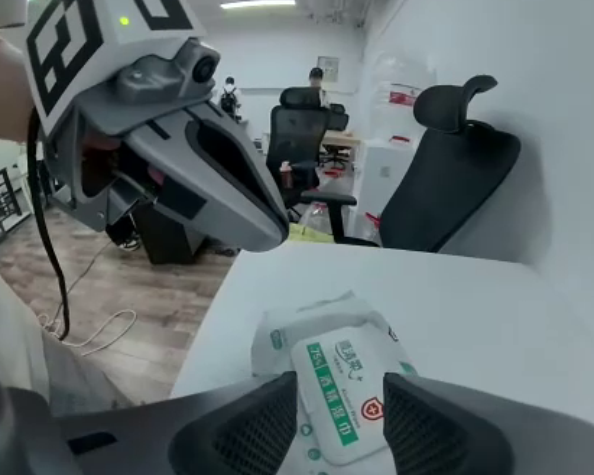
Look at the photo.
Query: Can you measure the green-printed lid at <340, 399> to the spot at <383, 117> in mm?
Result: 1282
